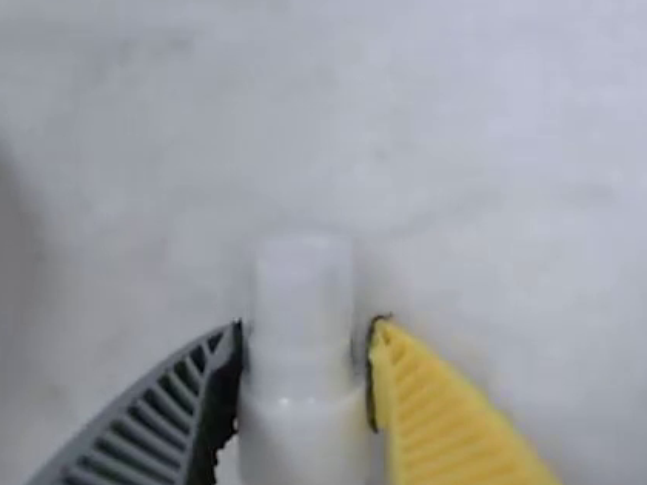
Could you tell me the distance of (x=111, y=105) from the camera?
0.138 metres

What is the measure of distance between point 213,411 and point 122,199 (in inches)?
2.14

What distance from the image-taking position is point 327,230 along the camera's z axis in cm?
13.7

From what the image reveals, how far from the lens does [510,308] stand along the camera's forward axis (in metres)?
0.133

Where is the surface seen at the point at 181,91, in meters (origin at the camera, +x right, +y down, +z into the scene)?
(-0.028, -0.029, 0.135)

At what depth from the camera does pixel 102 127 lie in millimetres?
140

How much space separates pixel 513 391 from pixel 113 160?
92 mm

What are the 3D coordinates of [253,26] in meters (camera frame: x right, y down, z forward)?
(-0.013, -0.040, 0.130)

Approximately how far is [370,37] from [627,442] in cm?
9.0

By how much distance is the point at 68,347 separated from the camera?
15.2cm

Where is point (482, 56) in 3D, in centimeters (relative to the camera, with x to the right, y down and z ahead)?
(2.9, -3.4, 12.5)

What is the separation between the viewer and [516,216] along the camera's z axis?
13.1 cm

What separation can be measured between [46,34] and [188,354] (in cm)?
7.0

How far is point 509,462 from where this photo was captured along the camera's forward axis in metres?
0.094

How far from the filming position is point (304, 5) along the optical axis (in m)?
0.128

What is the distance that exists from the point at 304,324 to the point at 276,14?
2.27 inches

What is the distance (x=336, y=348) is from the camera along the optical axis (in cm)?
11.9

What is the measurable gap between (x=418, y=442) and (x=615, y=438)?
0.054 metres
